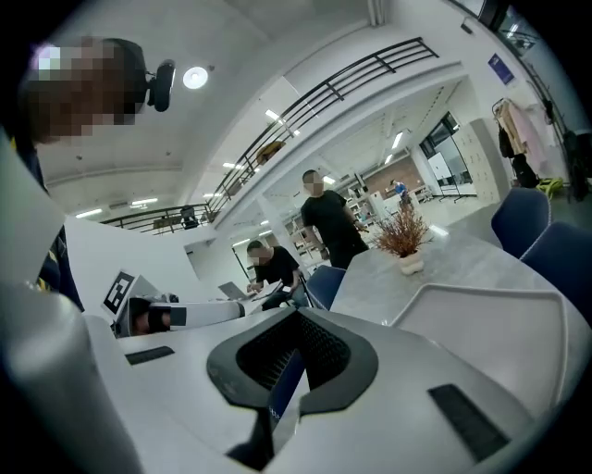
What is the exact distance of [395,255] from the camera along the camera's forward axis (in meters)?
0.660

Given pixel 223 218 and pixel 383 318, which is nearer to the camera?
pixel 383 318

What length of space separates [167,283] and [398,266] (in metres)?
3.614

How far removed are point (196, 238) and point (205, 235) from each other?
32.4 centimetres

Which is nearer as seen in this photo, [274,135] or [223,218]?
[274,135]

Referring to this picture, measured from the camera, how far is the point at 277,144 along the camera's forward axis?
298.4 cm

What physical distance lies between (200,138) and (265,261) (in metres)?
4.726

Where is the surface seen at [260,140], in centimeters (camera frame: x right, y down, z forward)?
(-91.7, -256.7, 302.5)

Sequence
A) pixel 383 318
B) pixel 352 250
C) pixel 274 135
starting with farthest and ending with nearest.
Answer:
pixel 274 135
pixel 352 250
pixel 383 318

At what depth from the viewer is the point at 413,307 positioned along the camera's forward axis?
11.72 inches

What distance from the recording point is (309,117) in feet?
8.005

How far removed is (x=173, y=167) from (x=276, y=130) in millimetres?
4179

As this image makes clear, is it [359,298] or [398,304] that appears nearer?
[398,304]

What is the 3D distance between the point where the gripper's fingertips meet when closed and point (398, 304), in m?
0.443

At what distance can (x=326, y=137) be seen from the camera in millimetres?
2147

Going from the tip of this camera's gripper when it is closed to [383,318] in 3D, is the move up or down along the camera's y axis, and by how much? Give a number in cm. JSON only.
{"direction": "down", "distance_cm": 17.6}

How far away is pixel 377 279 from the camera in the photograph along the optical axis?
1.869ft

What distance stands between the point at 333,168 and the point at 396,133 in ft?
7.212

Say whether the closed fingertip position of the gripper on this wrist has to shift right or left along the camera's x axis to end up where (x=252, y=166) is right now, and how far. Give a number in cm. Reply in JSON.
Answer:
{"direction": "left", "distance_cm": 115.9}

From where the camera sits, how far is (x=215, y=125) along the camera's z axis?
3.060 meters

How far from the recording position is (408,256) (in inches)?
17.34

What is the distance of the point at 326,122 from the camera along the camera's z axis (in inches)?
78.75

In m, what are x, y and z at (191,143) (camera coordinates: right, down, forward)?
(-3.415, -3.204, 3.335)

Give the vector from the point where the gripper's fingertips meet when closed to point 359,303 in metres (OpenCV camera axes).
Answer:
(0.247, 0.181, 0.383)

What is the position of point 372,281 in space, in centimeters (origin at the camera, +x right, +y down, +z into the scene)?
(34.0, 17.9, 57.7)

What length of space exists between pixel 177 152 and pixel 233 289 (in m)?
5.334

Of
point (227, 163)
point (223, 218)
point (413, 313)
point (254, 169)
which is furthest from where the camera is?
point (227, 163)
